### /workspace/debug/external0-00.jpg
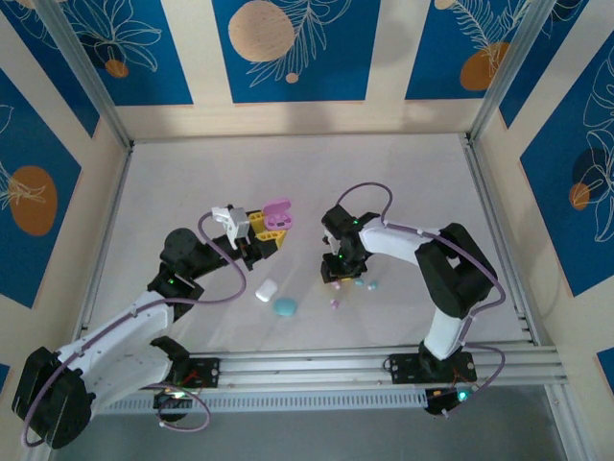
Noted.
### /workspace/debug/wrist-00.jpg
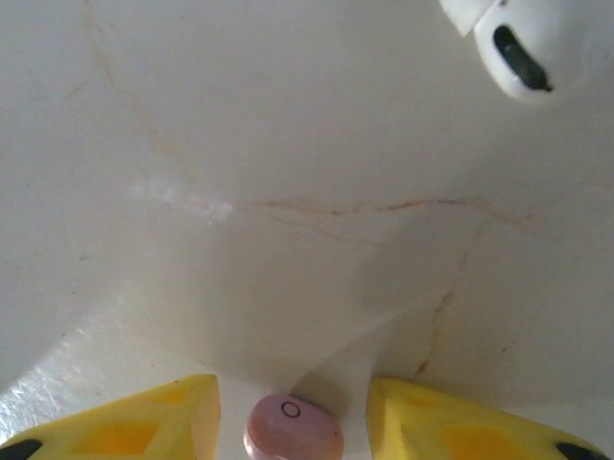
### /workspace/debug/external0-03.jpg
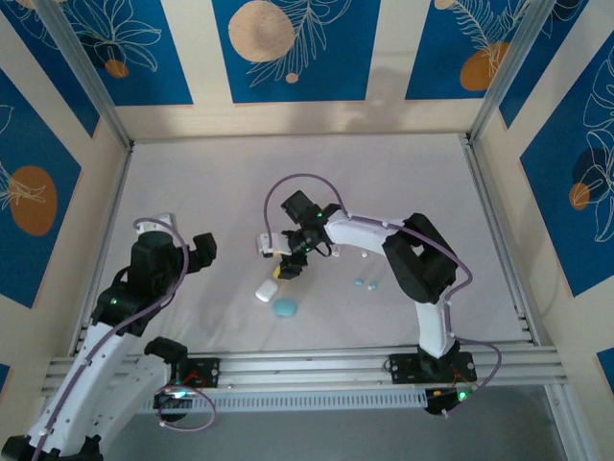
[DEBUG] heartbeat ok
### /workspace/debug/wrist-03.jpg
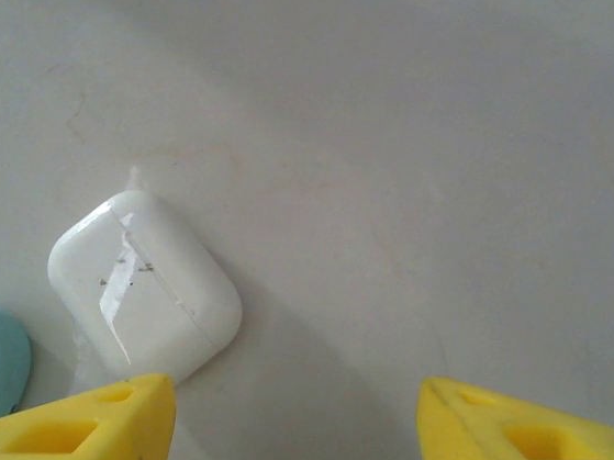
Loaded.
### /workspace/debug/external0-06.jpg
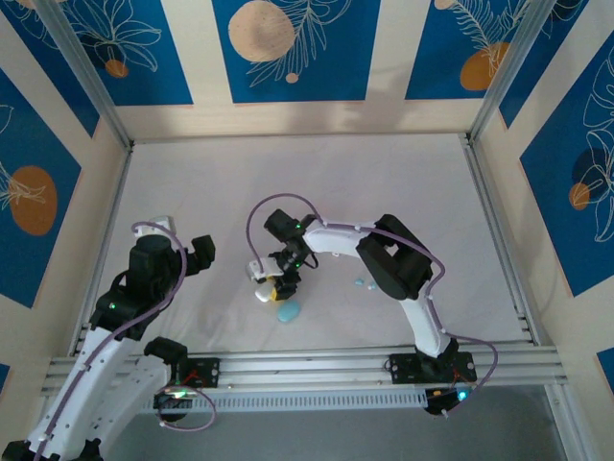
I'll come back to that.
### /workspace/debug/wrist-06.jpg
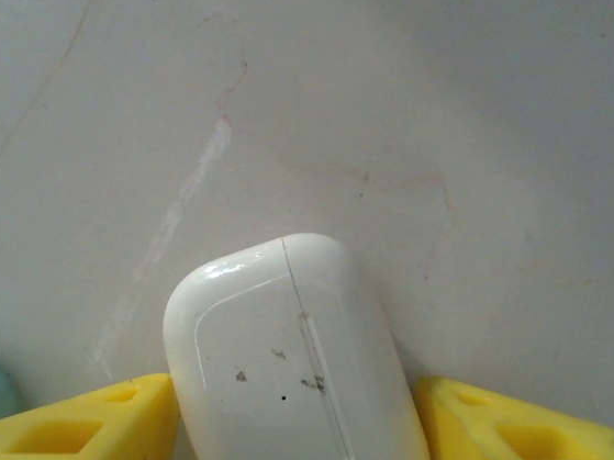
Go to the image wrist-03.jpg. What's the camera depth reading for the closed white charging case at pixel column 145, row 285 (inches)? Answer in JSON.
{"value_in": 5}
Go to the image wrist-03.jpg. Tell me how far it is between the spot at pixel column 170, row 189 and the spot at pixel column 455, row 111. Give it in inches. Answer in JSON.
{"value_in": 4}
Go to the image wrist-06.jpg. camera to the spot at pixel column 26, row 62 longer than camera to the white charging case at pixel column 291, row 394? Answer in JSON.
{"value": true}
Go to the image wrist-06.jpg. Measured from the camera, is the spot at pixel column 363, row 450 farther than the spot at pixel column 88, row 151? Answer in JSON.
{"value": false}
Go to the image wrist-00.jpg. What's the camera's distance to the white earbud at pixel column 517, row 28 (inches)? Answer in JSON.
{"value_in": 2}
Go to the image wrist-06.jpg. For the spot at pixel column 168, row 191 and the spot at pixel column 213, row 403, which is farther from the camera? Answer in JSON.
{"value": "spot at pixel column 168, row 191"}
